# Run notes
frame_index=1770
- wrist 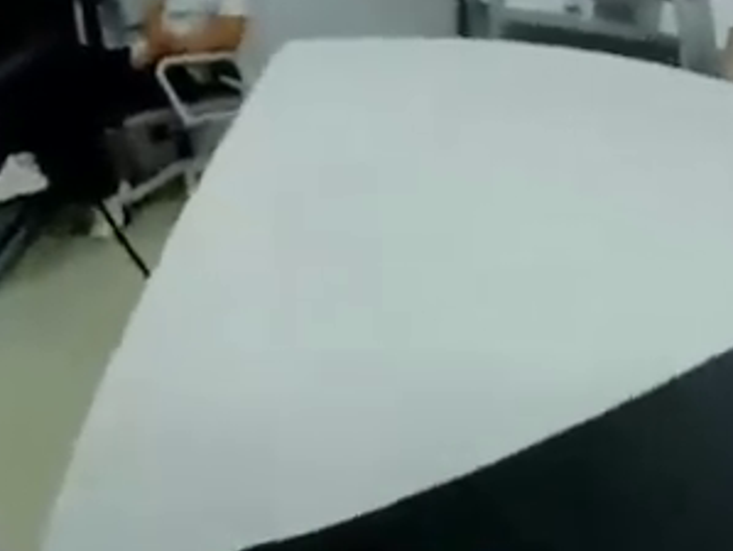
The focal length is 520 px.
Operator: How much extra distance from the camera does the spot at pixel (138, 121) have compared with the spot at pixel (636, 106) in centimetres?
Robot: around 101.0 cm
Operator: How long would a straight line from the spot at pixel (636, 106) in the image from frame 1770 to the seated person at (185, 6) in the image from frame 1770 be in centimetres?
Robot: around 149.8 cm
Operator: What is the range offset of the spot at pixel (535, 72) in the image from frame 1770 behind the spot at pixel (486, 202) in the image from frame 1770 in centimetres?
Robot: around 32.5 cm
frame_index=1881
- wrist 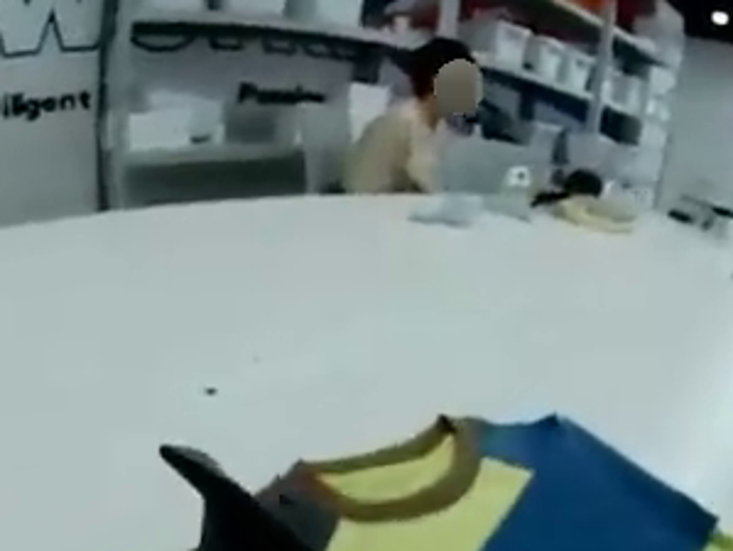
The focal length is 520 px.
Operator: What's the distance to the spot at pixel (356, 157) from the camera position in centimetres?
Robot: around 181.3 cm
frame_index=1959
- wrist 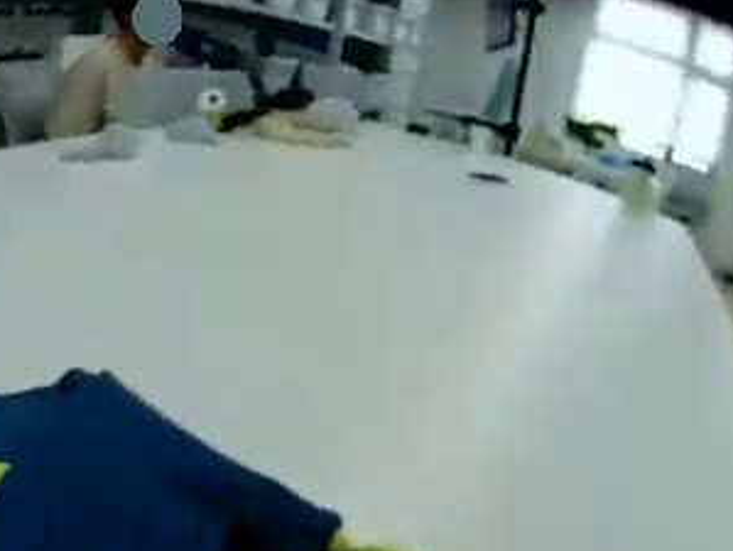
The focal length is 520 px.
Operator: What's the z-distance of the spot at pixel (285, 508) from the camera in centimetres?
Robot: around 18.5 cm
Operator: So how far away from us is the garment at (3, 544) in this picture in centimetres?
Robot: around 13.8 cm
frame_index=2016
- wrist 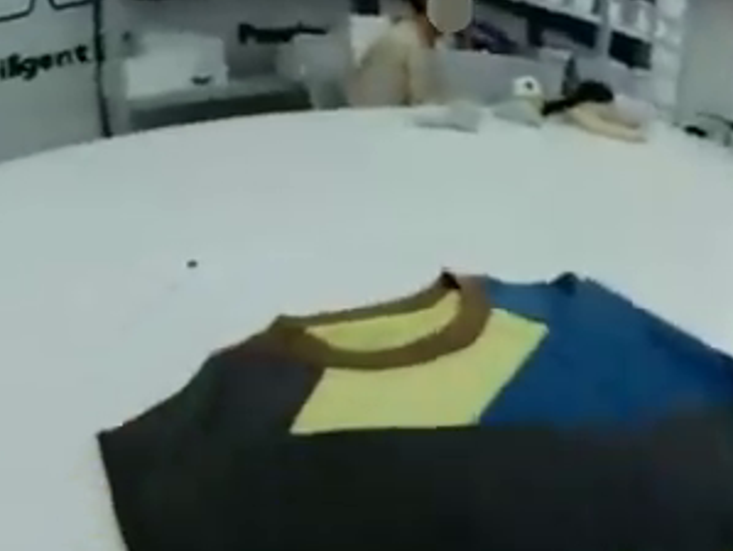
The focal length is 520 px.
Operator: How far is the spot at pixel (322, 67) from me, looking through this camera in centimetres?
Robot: around 182.0 cm
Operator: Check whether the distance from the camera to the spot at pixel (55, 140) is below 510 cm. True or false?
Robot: true
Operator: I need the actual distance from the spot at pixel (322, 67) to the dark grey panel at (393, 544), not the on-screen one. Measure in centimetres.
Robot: around 187.9 cm
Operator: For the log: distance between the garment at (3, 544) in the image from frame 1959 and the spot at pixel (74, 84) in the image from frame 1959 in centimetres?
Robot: around 161.8 cm
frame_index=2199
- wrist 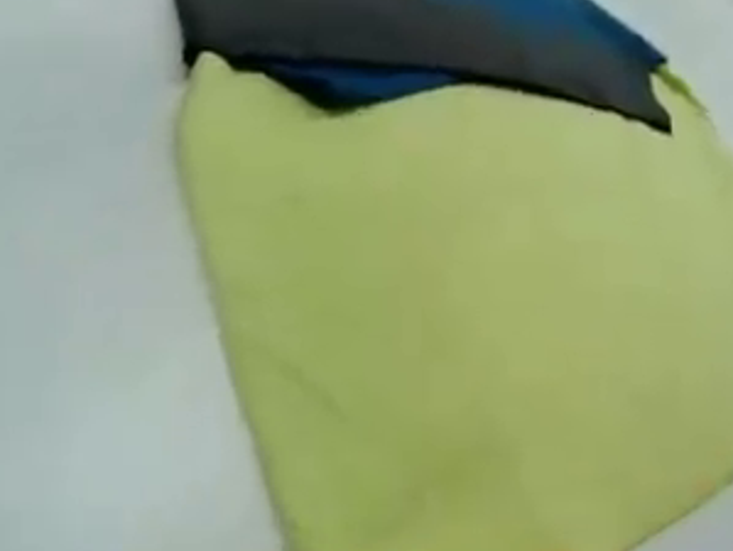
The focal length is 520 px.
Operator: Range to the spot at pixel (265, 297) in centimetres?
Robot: around 15.8 cm
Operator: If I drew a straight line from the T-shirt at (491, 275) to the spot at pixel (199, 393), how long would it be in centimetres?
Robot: around 10.5 cm
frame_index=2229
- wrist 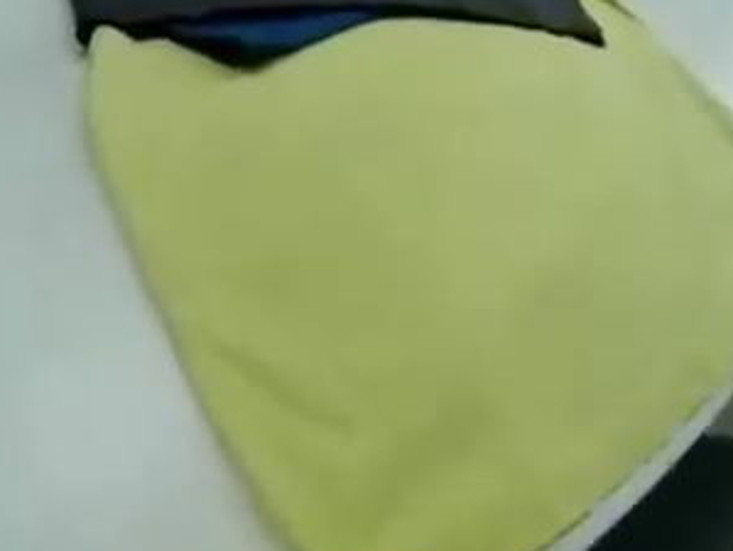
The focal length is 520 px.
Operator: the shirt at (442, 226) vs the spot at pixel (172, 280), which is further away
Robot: the shirt at (442, 226)
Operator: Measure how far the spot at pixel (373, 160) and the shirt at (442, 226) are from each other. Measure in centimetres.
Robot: around 3.3 cm
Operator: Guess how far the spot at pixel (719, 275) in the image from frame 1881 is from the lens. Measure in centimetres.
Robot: around 100.8 cm
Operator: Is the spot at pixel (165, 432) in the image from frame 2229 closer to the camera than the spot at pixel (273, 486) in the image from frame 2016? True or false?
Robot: true
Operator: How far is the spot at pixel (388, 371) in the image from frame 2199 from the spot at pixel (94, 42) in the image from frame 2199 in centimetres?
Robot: around 22.8 cm
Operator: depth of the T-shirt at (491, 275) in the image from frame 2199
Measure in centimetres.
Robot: around 17.9 cm
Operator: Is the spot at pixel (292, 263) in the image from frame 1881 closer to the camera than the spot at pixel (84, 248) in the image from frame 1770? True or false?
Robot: true
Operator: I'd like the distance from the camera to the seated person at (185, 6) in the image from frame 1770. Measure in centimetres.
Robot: around 151.0 cm
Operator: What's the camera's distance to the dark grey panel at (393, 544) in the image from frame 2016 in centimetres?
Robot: around 16.0 cm
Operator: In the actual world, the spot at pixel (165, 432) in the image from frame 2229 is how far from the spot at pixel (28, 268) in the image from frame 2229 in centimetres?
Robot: around 6.8 cm
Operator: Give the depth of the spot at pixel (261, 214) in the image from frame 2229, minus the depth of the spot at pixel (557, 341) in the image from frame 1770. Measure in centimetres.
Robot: -6.2 cm
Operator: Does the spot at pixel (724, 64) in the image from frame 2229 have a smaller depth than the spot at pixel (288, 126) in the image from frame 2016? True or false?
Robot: true
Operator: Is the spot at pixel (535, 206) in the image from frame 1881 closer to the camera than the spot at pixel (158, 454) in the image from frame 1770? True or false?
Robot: false
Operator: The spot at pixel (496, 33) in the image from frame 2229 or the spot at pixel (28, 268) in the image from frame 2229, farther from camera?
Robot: the spot at pixel (496, 33) in the image from frame 2229
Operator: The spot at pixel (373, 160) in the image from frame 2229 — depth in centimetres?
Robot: around 17.9 cm
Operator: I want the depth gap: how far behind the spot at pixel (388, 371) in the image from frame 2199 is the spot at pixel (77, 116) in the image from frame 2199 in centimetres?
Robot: around 4.3 cm
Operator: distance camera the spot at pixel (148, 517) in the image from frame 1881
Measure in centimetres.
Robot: around 24.9 cm
